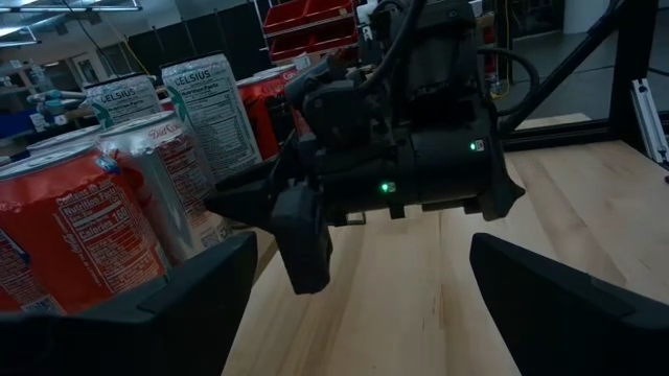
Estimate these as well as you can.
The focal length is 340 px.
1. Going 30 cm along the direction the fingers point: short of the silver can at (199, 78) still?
No
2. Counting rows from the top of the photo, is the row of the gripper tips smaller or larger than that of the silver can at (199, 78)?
Larger
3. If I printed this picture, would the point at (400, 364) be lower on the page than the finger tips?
Yes
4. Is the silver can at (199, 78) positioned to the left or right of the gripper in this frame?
left
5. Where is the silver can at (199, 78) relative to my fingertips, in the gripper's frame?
Left: 12.4 cm, up: 4.8 cm, forward: 19.5 cm
